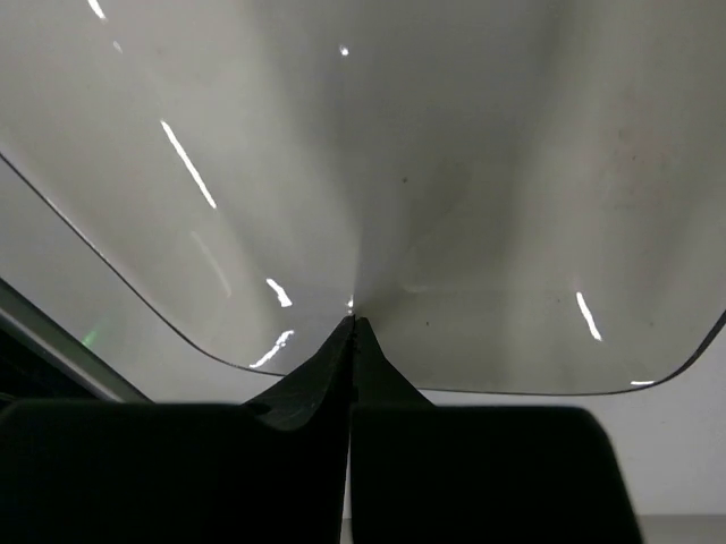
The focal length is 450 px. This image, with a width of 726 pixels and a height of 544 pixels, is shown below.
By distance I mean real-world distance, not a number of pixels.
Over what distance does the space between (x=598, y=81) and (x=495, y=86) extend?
0.024 metres

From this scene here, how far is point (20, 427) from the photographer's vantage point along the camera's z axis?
33mm

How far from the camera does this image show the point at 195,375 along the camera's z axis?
0.225m

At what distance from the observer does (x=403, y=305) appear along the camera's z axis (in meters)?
0.161

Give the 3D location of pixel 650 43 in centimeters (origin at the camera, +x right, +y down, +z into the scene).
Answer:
(6.2, -5.0, 9.8)

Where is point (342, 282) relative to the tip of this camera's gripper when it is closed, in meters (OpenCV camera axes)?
(-0.005, -0.014, 0.006)

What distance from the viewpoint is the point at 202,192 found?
12.9 centimetres

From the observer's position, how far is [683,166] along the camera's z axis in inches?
4.64

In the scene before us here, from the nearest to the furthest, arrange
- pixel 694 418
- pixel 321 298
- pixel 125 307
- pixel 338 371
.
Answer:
pixel 338 371 → pixel 321 298 → pixel 125 307 → pixel 694 418

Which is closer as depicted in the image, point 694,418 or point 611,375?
point 611,375

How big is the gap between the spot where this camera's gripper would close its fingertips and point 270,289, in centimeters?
3.5

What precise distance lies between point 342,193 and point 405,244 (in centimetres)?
2.7

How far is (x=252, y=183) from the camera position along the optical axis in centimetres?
12.6

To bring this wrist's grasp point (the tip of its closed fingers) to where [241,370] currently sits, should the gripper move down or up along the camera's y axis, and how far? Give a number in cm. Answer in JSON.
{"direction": "down", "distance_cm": 3.0}

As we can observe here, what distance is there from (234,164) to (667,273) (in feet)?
0.456

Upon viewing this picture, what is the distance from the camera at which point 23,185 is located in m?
0.136

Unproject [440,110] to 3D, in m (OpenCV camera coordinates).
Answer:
(0.017, -0.039, 0.110)

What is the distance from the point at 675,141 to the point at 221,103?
115 mm

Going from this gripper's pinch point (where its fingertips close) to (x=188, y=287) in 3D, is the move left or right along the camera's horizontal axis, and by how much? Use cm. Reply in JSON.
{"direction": "left", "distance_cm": 6.2}

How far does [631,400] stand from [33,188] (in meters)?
0.261

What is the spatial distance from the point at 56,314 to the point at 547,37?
0.213m

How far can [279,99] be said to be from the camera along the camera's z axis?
10.8cm

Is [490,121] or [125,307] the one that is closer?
[490,121]

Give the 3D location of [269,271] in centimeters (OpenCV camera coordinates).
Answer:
(-3.6, 0.1, 15.3)

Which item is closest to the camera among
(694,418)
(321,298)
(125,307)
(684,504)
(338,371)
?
(338,371)

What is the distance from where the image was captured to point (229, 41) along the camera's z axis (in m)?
0.099
